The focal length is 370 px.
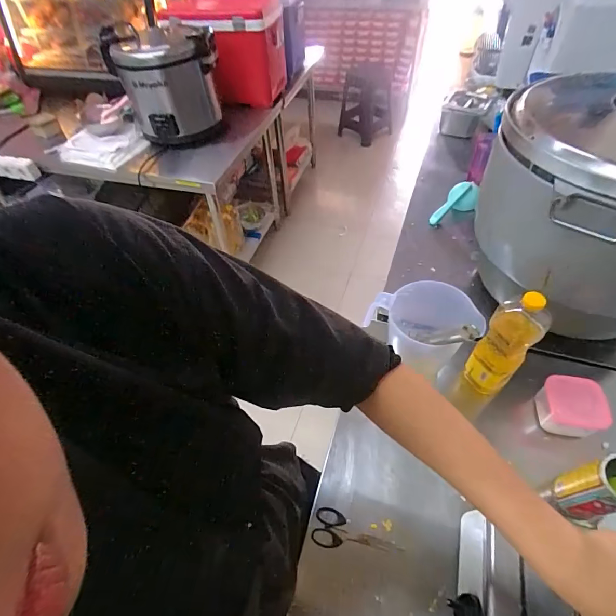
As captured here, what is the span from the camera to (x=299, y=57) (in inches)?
82.99

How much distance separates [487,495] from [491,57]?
6.701 feet

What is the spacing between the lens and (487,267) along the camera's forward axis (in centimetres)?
101.5

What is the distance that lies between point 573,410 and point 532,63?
1.544m

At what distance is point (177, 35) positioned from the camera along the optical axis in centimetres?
143.0

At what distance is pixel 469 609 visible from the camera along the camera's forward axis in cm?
49.6

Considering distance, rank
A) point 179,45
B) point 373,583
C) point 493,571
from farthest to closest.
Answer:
point 179,45 → point 373,583 → point 493,571

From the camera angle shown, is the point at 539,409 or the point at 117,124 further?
the point at 117,124

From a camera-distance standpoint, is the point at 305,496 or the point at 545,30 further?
the point at 545,30

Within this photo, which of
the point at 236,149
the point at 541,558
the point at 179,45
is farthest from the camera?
the point at 236,149

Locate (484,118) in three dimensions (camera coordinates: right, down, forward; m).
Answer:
(0.706, -0.757, 1.483)

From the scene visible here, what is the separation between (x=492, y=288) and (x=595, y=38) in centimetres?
111.8

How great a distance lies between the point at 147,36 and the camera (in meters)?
1.483

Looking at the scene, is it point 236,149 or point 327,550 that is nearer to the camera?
point 327,550

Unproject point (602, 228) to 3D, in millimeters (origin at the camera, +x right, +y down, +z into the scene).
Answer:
(441, -119, 556)

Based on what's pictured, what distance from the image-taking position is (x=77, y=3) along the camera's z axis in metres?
1.611

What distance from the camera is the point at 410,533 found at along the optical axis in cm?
62.4

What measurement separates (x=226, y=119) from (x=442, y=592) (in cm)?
172.9

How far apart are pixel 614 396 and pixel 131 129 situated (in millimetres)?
1900

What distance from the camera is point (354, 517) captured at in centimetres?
63.9

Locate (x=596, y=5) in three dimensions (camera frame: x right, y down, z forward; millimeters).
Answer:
(945, -991, 1219)

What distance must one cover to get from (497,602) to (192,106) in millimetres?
1798

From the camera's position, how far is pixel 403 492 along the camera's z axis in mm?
666
